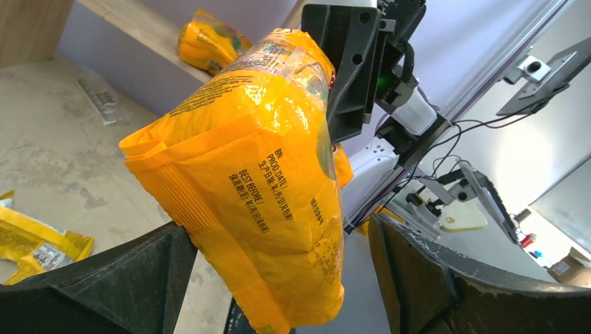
Could you work out how far sideways the hand has to go to line up with the yellow packet at [231, 160] in cm? Digits only. Use signs: + is right.
-1.5
